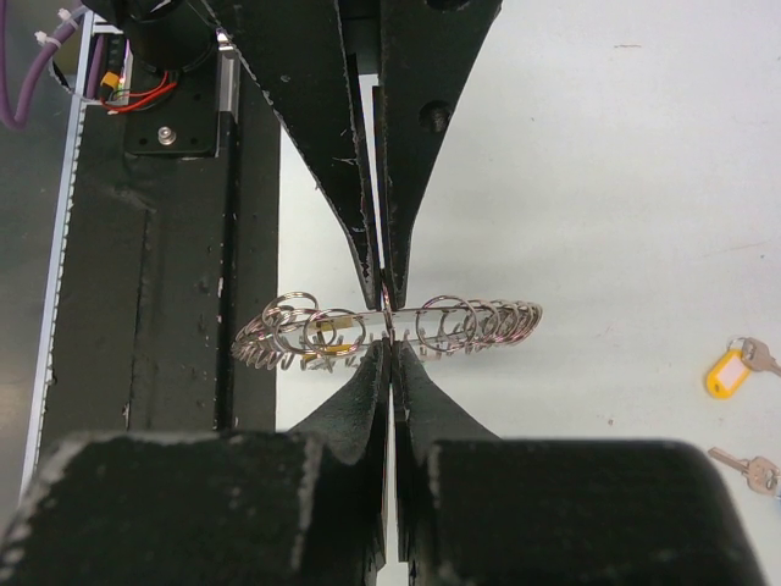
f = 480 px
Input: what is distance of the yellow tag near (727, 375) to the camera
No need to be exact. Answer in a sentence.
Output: The scene depth at the yellow tag near (727, 375) is 36 cm.
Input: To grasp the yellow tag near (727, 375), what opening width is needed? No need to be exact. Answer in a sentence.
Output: The width across the yellow tag near (727, 375) works out to 2 cm.
